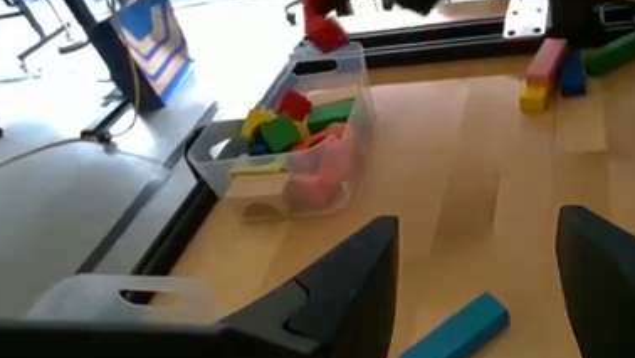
estimated depth of the spot at pixel (516, 222) = 427 mm
the blue block located at (456, 338)/the spot at pixel (430, 239) farther from lens = the spot at pixel (430, 239)
deeper of the spot at pixel (188, 12) and the spot at pixel (289, 301) = the spot at pixel (188, 12)
distance from camera to the spot at pixel (560, 167) = 456 mm
sensor-to-spot at pixel (597, 121) distance = 482 mm
sensor-to-spot at pixel (222, 311) distance = 467 mm
Euclidean distance the blue block located at (456, 338) to the spot at pixel (289, 301) = 315 mm
